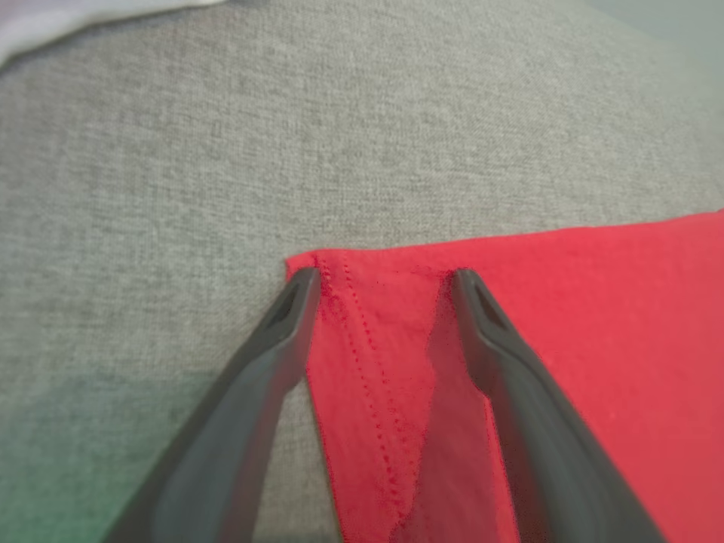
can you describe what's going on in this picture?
two dark gripper fingers reach in from the bottom, with their tips at a piece of red fabric that has stitching near one edge. the fabric lies on a grey, woven-looking surface. something pale pokes into the top left corner.

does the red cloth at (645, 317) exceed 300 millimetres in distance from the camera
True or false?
false

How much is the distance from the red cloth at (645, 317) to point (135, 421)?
Around 154 millimetres.

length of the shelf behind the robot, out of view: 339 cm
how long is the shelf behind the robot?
339 cm

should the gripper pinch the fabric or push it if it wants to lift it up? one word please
pinch

